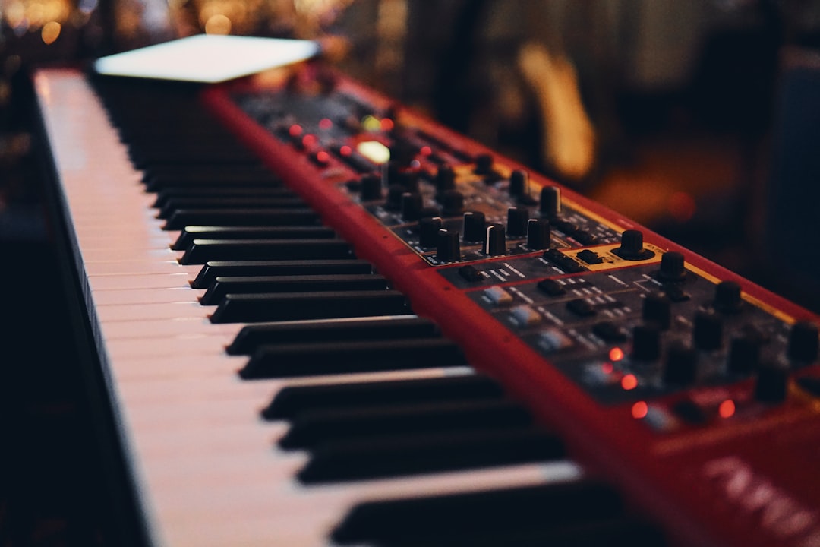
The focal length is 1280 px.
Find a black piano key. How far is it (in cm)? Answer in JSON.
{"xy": [427, 454], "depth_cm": 42.1}
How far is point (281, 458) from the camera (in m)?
0.42
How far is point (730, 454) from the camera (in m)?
0.40
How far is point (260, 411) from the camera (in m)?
0.45
